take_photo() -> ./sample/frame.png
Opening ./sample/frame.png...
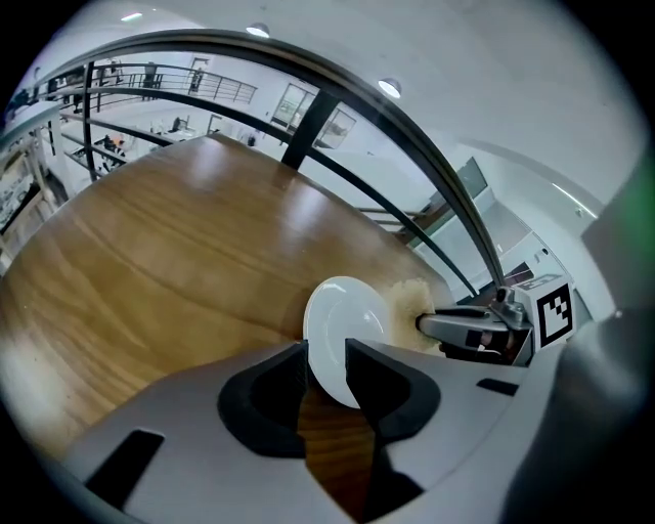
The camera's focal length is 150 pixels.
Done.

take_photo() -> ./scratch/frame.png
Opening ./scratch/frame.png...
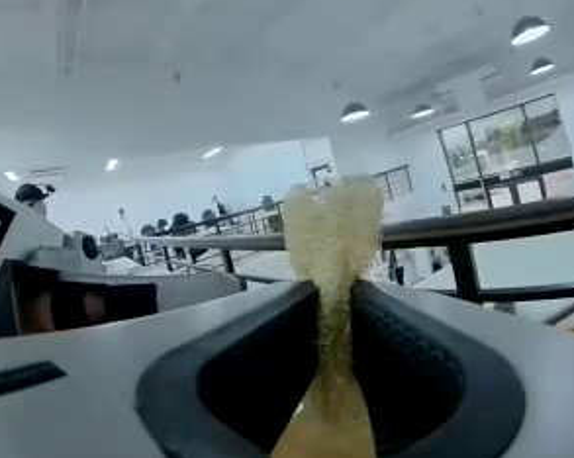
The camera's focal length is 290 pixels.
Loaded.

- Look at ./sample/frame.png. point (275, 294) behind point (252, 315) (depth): 25 mm.
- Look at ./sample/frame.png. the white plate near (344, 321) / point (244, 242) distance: 146 mm.
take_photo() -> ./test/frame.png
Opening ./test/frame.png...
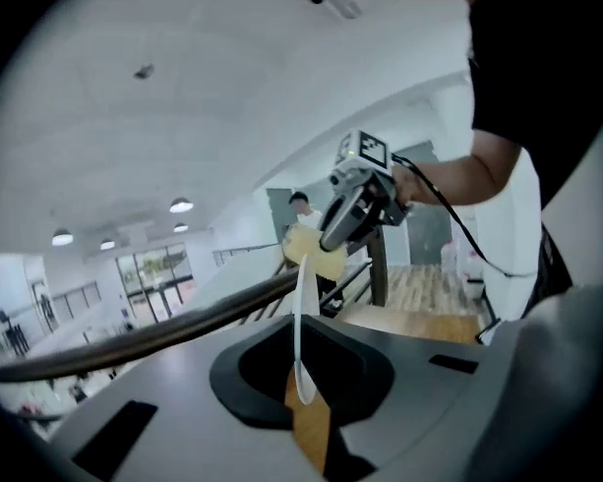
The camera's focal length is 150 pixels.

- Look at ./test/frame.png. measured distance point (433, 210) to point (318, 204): 2753 mm.
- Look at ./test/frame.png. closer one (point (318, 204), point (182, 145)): Point (182, 145).
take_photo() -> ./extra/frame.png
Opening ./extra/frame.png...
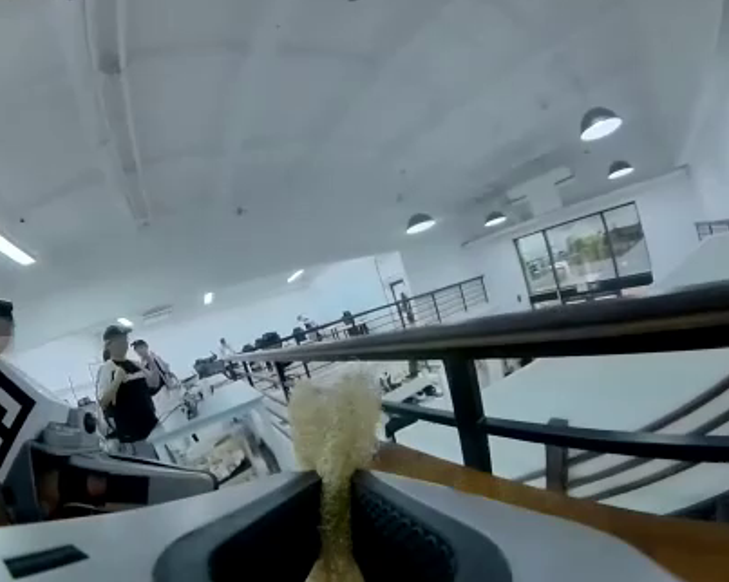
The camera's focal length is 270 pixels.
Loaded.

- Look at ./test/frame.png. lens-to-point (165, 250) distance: 4580 mm.
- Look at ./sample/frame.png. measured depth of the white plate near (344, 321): 173 mm.
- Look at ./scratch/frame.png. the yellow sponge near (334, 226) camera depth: 110 mm.
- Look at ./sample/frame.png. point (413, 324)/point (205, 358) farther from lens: Point (413, 324).
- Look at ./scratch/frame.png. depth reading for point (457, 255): 766 mm.
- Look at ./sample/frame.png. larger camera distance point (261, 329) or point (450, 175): Point (450, 175).
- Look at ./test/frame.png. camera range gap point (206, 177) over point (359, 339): 3596 mm.
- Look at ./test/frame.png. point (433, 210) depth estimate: 2329 mm.
